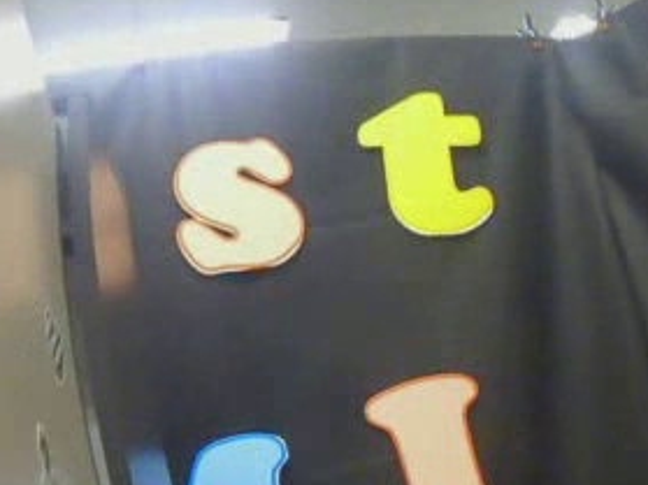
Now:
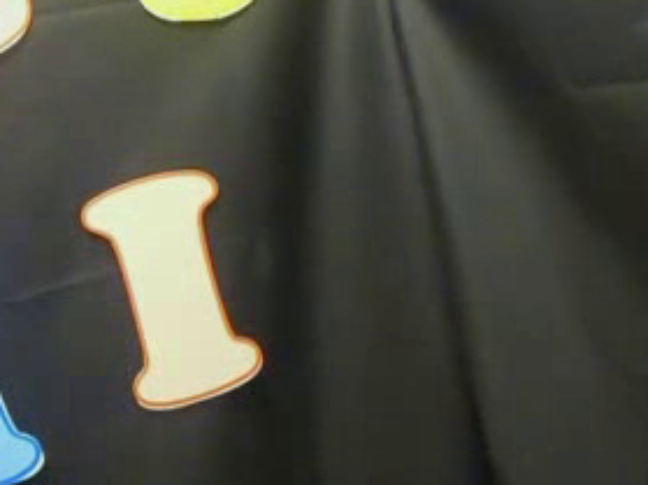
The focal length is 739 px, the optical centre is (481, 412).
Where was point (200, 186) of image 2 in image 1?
[463, 386]
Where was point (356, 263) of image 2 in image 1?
[601, 448]
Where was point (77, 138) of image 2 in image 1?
[355, 341]
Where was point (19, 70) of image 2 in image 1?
[300, 278]
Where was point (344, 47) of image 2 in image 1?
[572, 254]
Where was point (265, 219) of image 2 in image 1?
[520, 414]
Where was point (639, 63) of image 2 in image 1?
out of view
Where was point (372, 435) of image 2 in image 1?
out of view
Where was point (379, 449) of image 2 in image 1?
out of view
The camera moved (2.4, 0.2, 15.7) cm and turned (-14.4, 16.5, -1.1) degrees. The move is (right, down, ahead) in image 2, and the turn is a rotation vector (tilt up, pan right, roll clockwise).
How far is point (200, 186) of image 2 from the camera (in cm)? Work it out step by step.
Match in image 1: (463, 386)
Lens distortion: too large to triangulate
Estimated depth ~ 83.9 cm
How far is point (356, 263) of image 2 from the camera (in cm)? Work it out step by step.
Match in image 1: (601, 448)
Lens distortion: too large to triangulate
Estimated depth ~ 91.3 cm
